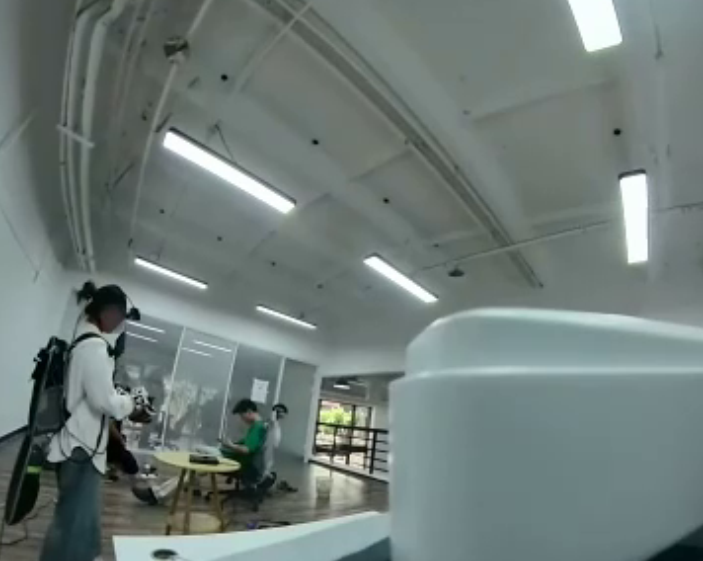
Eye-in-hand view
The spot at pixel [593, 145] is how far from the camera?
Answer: about 1.89m
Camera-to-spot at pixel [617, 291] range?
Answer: about 2.92m
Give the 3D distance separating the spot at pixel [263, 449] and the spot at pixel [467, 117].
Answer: about 3.69m
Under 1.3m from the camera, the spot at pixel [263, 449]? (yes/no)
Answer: no
